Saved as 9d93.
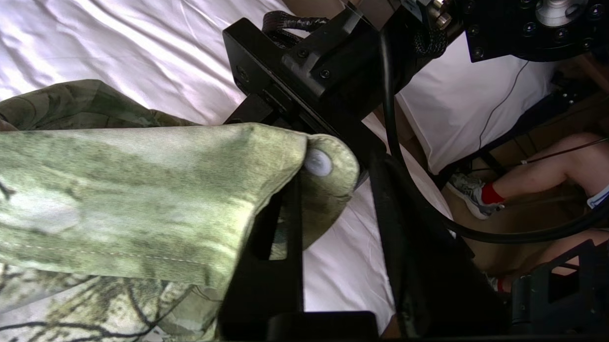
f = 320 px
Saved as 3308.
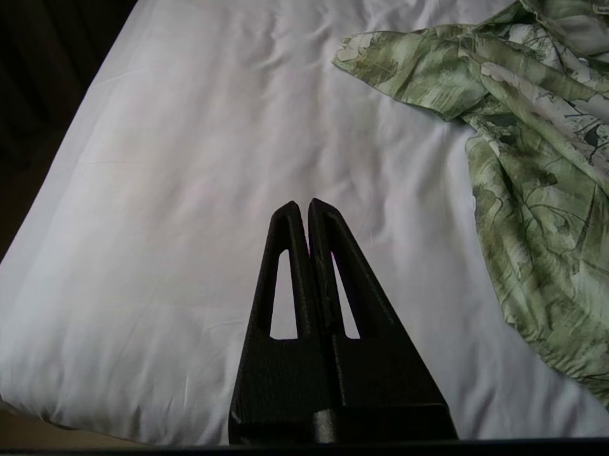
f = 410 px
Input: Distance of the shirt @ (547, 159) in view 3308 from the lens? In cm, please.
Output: 39.7 cm.
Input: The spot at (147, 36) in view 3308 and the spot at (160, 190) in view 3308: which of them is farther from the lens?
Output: The spot at (147, 36) in view 3308.
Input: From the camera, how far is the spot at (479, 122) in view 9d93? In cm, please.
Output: 98.7 cm.
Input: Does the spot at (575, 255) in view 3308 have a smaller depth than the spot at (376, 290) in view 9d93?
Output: Yes.
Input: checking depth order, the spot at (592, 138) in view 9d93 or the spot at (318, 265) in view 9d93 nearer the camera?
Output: The spot at (318, 265) in view 9d93.
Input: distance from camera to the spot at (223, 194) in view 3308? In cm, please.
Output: 38.7 cm.
